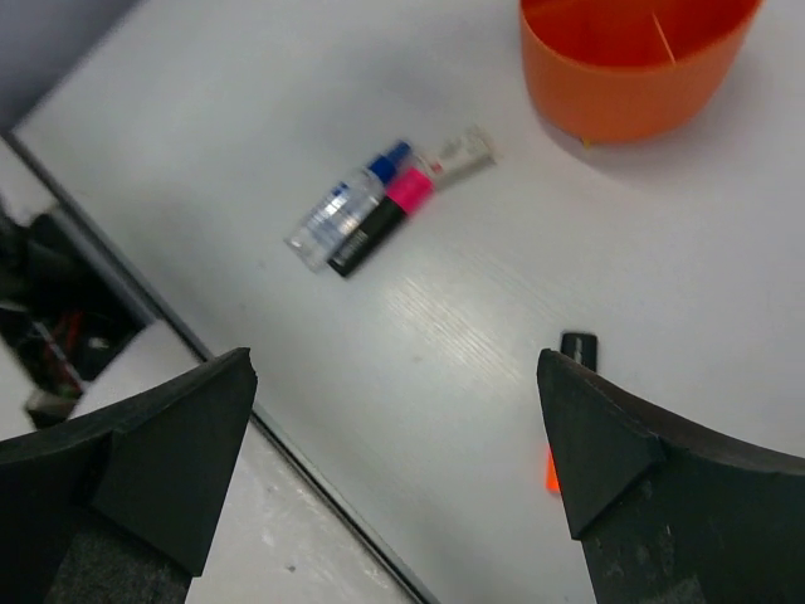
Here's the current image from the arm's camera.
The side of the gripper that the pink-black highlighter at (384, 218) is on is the left.
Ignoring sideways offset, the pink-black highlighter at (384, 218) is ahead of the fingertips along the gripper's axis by 22.1 centimetres.
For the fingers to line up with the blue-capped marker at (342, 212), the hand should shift 5.2 centimetres left.
